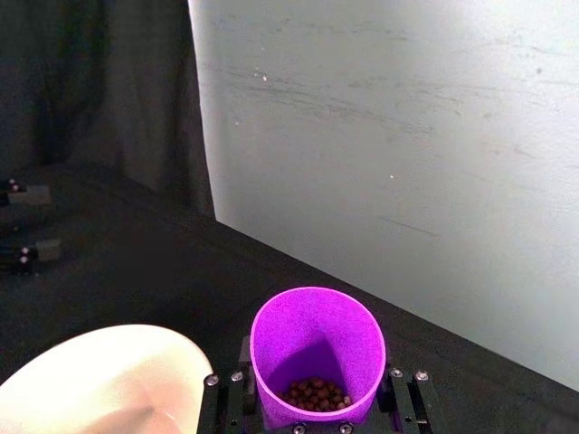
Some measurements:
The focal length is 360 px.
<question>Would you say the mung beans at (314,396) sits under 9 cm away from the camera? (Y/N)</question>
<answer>N.</answer>
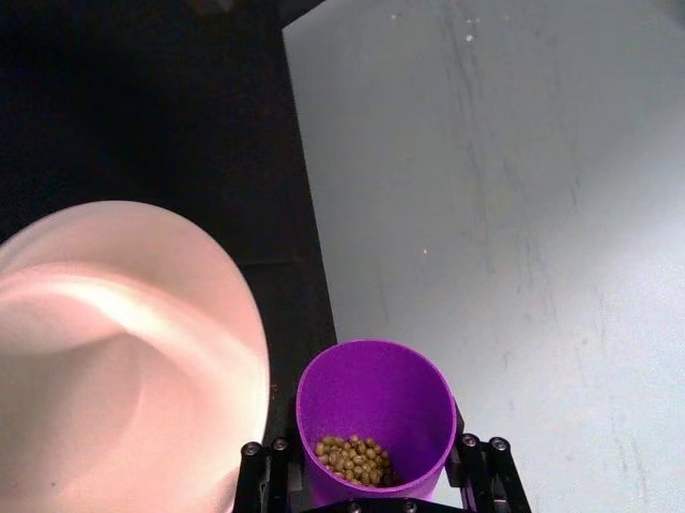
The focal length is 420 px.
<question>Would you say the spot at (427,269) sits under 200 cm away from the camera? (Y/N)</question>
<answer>Y.</answer>
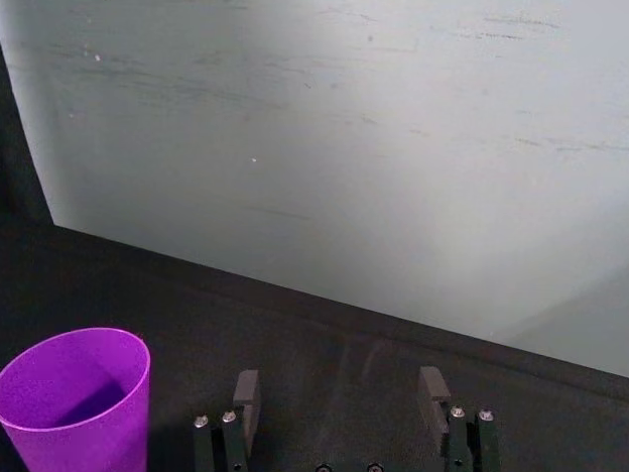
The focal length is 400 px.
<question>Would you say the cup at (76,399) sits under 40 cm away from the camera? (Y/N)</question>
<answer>Y.</answer>
